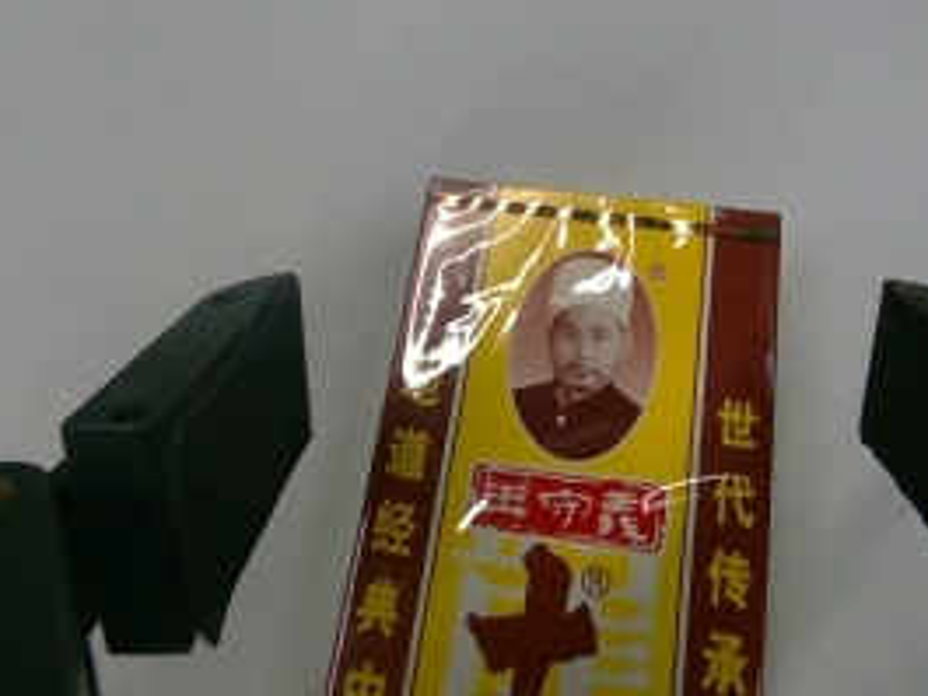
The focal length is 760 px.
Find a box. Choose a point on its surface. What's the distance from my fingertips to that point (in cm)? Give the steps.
Where the fingertips would meet: pixel (576, 327), depth ≈ 11.4 cm
Box: pixel (558, 564), depth ≈ 10.6 cm
Forward = object depth - fingertip depth = 10.6 - 11.4 = -0.8 cm
Right of the fingertips ≈ -0.3 cm
Down from the fingertips ≈ 3.3 cm
Straight-line distance = sqrt(forward^2 + right^2 + down^2) = sqrt((-0.8)^2 + (-0.3)^2 + 3.3^2) = 3.4 cm
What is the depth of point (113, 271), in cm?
15.2
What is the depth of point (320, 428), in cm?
13.8
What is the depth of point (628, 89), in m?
0.159
